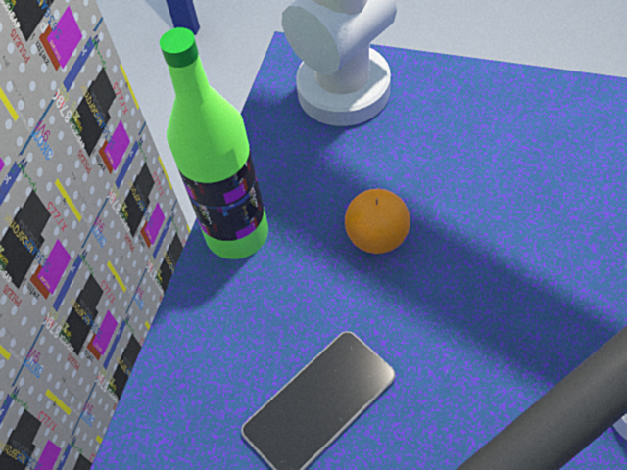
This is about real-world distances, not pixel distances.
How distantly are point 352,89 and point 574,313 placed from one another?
14.96 inches

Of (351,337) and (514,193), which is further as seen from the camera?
(514,193)

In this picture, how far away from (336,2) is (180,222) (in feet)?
2.90

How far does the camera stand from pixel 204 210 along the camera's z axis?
772mm

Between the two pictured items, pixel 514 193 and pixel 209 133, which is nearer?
pixel 209 133

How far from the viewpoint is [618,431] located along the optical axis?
706mm

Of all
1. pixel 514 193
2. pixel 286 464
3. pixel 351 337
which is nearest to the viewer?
pixel 286 464

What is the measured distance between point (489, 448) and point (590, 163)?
0.50m

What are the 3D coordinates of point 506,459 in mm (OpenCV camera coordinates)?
(126, 147, 479)

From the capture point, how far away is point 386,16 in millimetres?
857

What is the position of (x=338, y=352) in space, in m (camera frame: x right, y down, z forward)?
(0.026, 0.123, 0.770)

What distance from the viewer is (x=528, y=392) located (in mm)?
740

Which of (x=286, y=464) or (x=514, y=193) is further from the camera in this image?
(x=514, y=193)

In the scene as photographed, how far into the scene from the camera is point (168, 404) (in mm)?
763

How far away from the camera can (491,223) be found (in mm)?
849

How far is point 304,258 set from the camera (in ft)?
2.77

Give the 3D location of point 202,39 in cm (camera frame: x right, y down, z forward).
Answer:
(-36.6, -64.3, 241.3)

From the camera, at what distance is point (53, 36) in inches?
40.44

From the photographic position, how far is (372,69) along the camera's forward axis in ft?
3.11

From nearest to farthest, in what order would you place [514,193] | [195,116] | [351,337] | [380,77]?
[195,116] < [351,337] < [514,193] < [380,77]

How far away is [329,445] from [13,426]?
2.015ft

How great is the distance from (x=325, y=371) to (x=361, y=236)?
150 mm

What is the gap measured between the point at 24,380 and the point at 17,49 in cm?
49.5
